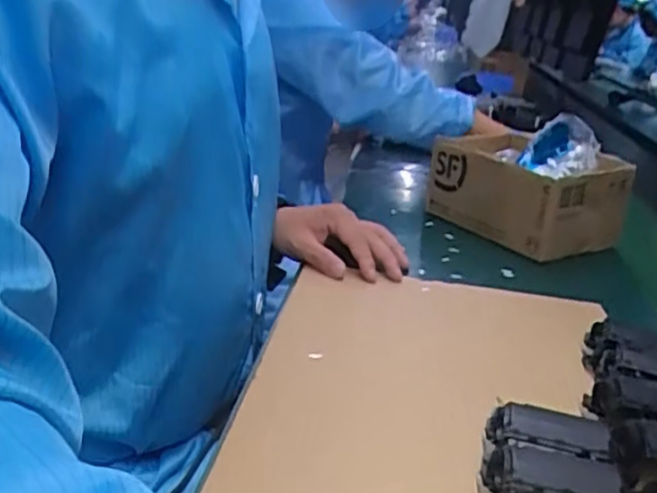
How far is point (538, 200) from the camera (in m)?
0.86
